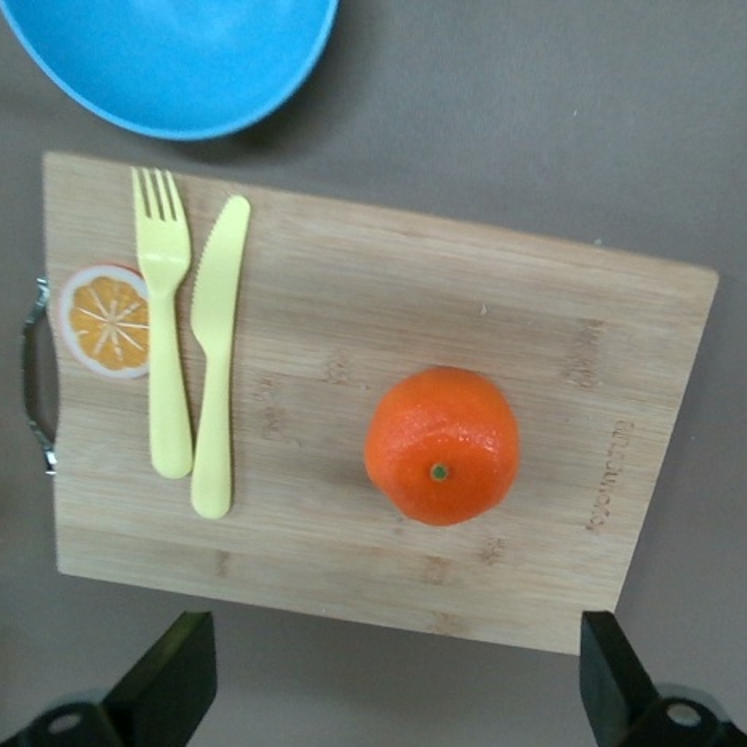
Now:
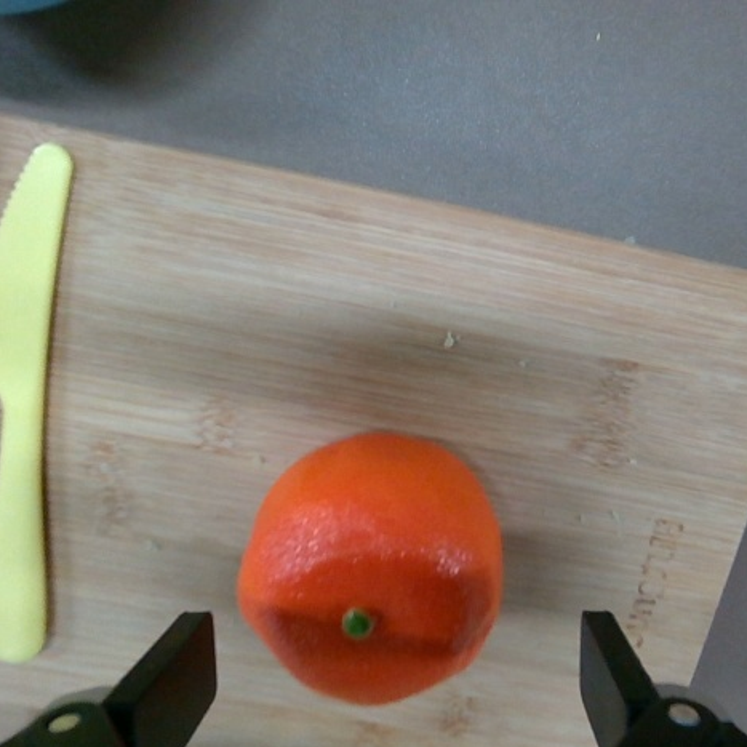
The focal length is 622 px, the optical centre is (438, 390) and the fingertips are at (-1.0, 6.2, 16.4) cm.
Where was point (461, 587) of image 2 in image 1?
[495, 456]
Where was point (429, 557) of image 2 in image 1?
[478, 436]
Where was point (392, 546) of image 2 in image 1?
[457, 430]
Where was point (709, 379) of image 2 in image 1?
[648, 330]
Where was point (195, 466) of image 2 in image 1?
[324, 392]
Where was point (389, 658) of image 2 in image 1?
[456, 493]
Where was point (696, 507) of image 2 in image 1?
[642, 412]
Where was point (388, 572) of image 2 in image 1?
[455, 445]
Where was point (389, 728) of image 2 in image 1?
[447, 560]
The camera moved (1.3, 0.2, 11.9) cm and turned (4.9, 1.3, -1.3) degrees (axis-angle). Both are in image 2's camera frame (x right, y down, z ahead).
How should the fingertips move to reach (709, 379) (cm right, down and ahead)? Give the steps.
In image 1: (648, 330)
Lens distortion: small
Without the rotation = (648, 330) rotated by (-4.9, -1.3, 1.3) degrees = (632, 388)
Disparity in x = 632 − 709 = -77 px
Pixels from centre = 632 − 438 = 194 px
Depth = (focal length × move right − pixels from centre × move ahead) ÷ disparity = (622 × 1.3 − 194 × 11.9) ÷ (-77) = (808.6 − 2308.6) ÷ (-77) = -1500 ÷ (-77) = 19.5 cm
Right of the camera = (x − centre x) × depth ÷ focal length = (709 − 438) × 19.5 ÷ 622 = 8.5 cm
Down from the camera = (y − centre y) × depth ÷ focal length = (379 − 390) × 19.5 ÷ 622 = -0.3 cm
From the fingertips = (right, down, depth) − fingertips = (8.5, -0.3, 19.5) − (-1.0, 6.2, 16.4) = (9.5, -6.5, 3.1) cm
Would the fingertips close on that exact spot? no
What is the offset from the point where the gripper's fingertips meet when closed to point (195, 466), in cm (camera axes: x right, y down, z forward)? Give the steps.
In image 1: (324, 392)
Lens distortion: small
Without the rotation = (324, 392) rotated by (-4.9, -1.3, 1.3) degrees = (308, 443)
Disparity in x = 308 − 195 = 113 px
Pixels from centre = 308 − 438 = -130 px
Depth = (focal length × move right − pixels from centre × move ahead) ÷ disparity = (622 × 1.3 − (-130) × 11.9) ÷ 113 = (808.6 − (-1547)) ÷ 113 = 2355.6 ÷ 113 = 20.8 cm
Right of the camera = (x − centre x) × depth ÷ focal length = (195 − 438) × 20.8 ÷ 622 = -8.1 cm
Down from the camera = (y − centre y) × depth ÷ focal length = (466 − 390) × 20.8 ÷ 622 = 2.5 cm
From the fingertips = (right, down, depth) − fingertips = (-8.1, 2.5, 20.8) − (-1.0, 6.2, 16.4) = (-7.1, -3.7, 4.4) cm
Would the fingertips close on that exact spot? no
